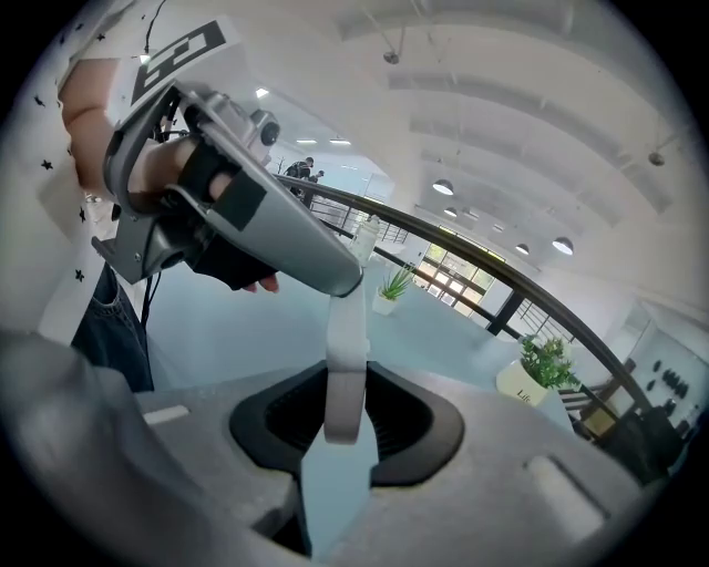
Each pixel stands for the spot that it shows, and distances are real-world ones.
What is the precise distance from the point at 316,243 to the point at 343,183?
5.995 metres

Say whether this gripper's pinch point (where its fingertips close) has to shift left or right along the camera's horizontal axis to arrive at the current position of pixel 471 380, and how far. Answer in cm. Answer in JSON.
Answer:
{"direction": "right", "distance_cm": 26.7}

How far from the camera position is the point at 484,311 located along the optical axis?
2.133 ft

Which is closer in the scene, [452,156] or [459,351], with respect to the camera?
[459,351]

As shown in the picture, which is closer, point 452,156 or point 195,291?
point 195,291

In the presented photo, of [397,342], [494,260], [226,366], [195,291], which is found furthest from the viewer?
[494,260]

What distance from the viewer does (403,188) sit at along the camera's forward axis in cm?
484.1

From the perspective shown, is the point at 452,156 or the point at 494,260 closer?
the point at 494,260

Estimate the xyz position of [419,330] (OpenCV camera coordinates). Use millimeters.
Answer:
(173, 132, 393)

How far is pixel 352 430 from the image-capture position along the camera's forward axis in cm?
7.8

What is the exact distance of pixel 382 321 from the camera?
1.216 ft

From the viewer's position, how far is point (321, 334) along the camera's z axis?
10.68 inches

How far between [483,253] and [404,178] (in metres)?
5.054

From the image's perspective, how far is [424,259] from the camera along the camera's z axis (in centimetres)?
594.3

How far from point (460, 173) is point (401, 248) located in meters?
3.185

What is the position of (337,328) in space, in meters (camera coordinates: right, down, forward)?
(-0.008, 0.029, 0.095)

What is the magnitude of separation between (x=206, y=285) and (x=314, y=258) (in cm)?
31.7

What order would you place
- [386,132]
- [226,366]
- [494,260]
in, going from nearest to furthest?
1. [226,366]
2. [494,260]
3. [386,132]

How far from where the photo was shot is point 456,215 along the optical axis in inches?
201.37

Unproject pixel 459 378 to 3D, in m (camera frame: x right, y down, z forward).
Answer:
(0.224, 0.207, 0.280)

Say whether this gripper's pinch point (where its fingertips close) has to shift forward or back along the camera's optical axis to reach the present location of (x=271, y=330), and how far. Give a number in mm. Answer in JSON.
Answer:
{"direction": "forward", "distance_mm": 133}

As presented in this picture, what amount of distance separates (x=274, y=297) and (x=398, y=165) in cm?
521.0

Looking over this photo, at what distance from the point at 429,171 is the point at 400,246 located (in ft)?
9.130

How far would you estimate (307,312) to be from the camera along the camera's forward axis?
0.307 meters

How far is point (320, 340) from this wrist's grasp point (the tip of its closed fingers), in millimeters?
167

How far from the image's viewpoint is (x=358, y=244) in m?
0.607

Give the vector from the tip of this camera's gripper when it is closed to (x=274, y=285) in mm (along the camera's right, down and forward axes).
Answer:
(-48, -48, 7)
